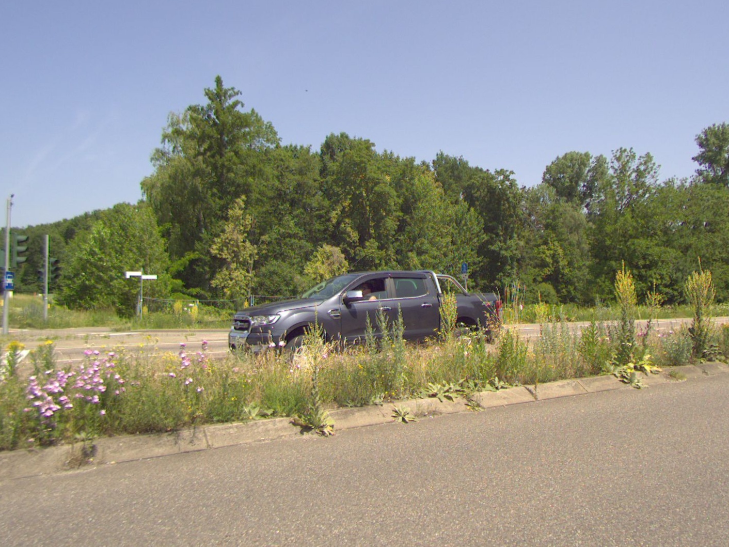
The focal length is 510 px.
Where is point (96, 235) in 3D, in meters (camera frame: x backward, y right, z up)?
(-33.52, -17.73, 2.39)

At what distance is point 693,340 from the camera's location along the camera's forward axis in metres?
9.04

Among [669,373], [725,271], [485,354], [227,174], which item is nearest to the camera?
[485,354]

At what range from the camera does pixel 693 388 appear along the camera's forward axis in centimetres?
700

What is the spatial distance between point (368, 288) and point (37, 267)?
884 inches

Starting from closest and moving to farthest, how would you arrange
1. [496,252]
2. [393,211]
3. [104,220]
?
[104,220]
[393,211]
[496,252]

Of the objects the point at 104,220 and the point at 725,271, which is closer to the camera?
the point at 104,220

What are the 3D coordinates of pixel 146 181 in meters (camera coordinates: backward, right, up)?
(-52.99, -22.78, 9.20)

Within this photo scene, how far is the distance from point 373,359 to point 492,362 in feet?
6.19

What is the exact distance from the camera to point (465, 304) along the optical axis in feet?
31.7

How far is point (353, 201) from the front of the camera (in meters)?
60.5

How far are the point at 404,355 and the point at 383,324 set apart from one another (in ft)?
2.08

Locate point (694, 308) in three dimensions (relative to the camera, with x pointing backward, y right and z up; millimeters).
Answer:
(-9152, 5923, -604)

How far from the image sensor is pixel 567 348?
7511 millimetres

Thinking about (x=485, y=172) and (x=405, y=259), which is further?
(x=485, y=172)

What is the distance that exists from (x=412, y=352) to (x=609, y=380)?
315cm

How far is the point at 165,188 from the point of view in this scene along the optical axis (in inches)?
2184

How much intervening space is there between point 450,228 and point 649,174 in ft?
73.3

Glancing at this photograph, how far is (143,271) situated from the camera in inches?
1183

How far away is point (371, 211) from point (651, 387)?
160ft

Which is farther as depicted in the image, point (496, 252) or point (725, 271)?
point (496, 252)

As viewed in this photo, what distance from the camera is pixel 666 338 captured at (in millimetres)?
8495

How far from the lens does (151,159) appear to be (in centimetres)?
5739
